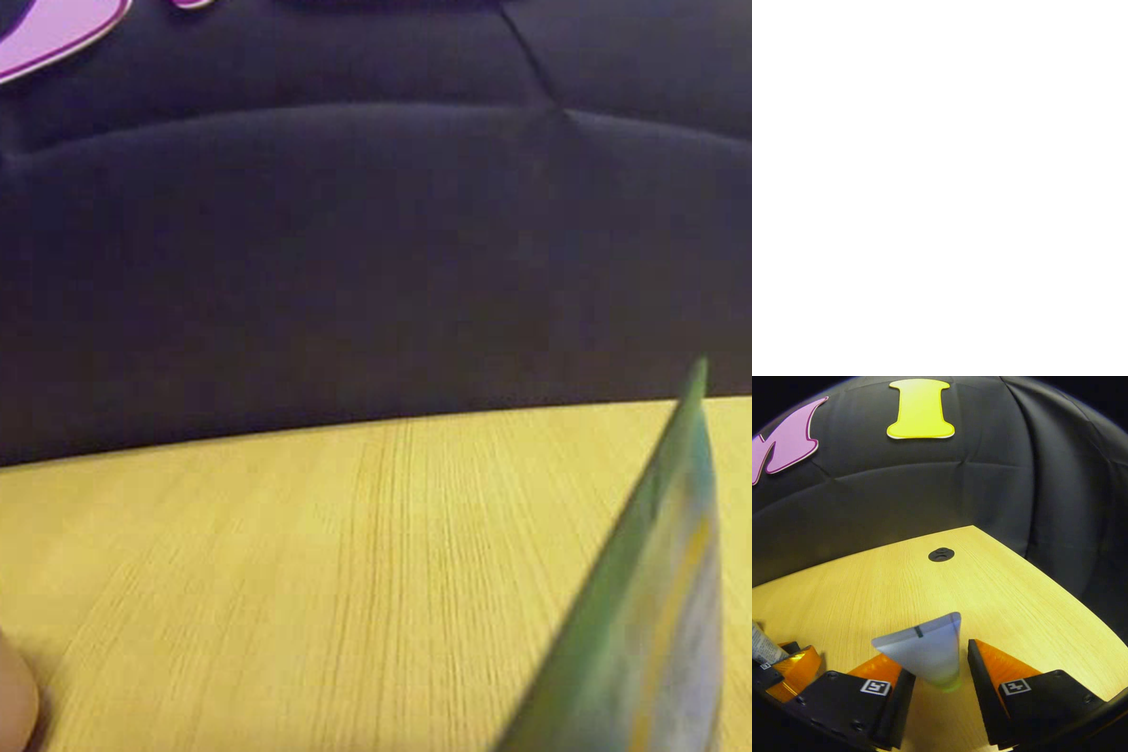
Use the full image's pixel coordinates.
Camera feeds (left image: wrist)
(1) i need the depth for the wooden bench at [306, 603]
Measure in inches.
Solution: 9.8 in
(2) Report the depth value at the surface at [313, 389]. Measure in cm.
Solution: 40.1 cm
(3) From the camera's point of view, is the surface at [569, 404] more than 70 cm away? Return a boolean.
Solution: false
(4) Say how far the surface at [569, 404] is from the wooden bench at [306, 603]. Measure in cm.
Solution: 24.0 cm
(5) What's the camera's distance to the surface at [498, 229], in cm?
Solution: 34.7 cm
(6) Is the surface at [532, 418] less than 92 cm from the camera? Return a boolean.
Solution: true
